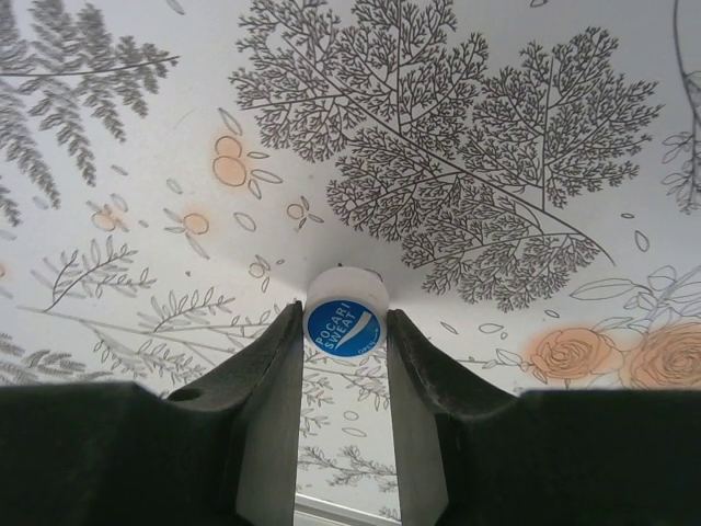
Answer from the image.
measured depth of the whitish bottle cap at (346, 307) = 13 cm
